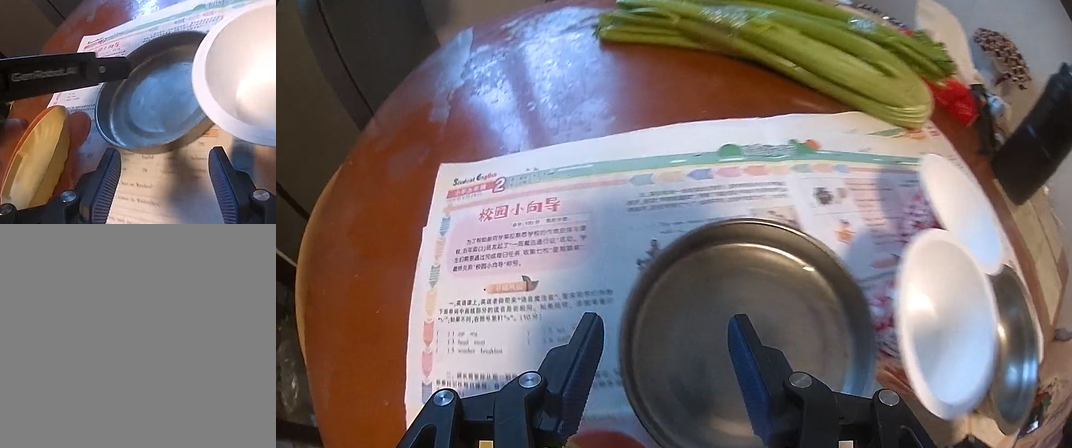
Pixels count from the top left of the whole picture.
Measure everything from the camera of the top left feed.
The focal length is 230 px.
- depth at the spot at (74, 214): 7.7 cm
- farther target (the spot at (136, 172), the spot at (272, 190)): the spot at (136, 172)
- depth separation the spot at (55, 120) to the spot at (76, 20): 33.8 cm
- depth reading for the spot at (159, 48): 24.7 cm
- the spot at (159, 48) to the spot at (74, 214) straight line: 20.9 cm
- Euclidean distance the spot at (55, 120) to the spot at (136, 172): 9.4 cm
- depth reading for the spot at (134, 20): 34.3 cm
